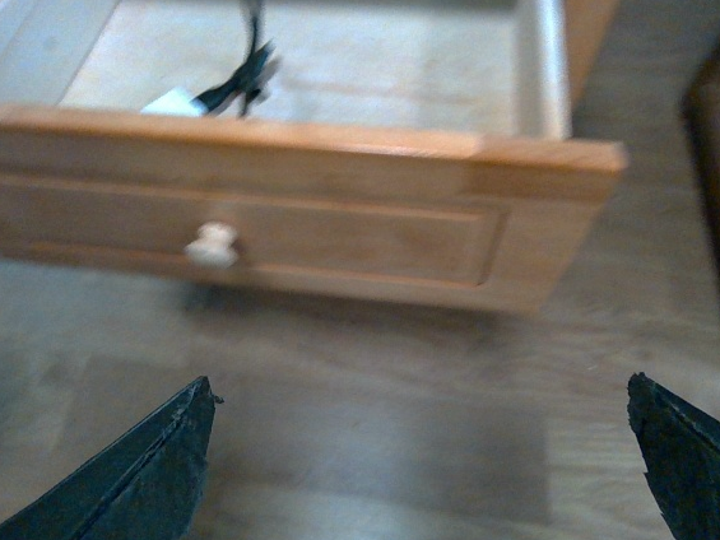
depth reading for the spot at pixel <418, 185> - 212 millimetres
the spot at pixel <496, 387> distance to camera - 553 millimetres
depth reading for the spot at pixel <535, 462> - 517 millimetres
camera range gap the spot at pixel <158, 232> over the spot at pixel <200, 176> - 50 millimetres
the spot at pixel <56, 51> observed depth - 362 millimetres
